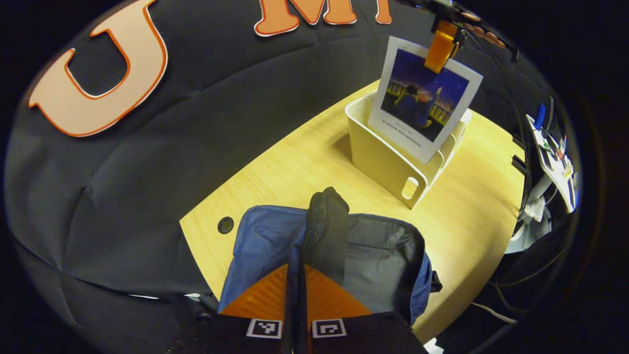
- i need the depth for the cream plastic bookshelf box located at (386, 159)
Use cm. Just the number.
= 38.1
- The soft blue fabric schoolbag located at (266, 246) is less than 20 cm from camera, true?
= no
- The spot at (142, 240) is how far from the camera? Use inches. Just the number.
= 14.1
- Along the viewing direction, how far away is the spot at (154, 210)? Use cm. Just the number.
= 39.5
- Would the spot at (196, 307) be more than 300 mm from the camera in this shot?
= yes
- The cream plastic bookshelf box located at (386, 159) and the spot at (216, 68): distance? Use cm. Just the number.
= 40.8
